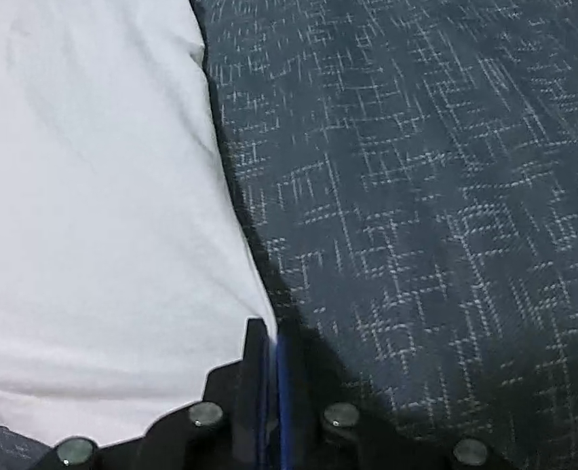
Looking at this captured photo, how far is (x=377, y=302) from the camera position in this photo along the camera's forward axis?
0.12 m

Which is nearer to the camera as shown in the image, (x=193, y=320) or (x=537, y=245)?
(x=537, y=245)

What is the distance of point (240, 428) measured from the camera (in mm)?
81

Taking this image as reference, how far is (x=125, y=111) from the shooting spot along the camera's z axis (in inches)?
8.16

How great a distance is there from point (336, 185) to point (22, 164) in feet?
0.64

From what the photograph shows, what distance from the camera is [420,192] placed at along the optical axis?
0.14m

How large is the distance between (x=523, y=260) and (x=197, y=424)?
10.4cm

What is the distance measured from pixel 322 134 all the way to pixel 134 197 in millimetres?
89

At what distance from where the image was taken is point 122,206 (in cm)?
18.1

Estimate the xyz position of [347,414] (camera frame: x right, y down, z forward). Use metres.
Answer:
(0.013, 0.039, 0.084)

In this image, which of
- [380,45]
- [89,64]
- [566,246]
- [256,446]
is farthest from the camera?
[89,64]

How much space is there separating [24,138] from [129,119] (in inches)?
3.68

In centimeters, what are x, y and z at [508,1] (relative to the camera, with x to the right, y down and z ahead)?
(11.7, -12.1, 17.1)

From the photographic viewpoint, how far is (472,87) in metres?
0.15

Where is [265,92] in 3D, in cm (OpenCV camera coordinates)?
(-1.1, -6.7, 18.6)

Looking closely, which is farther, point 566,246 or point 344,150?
point 344,150

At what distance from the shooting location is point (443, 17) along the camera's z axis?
0.582ft

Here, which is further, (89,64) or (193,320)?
(89,64)

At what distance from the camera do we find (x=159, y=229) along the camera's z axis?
169 millimetres

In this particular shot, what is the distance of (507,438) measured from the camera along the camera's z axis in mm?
97

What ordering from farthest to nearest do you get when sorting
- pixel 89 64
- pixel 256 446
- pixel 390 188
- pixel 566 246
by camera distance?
pixel 89 64 → pixel 390 188 → pixel 566 246 → pixel 256 446

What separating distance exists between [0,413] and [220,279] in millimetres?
138

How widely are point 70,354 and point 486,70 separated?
21.4 cm
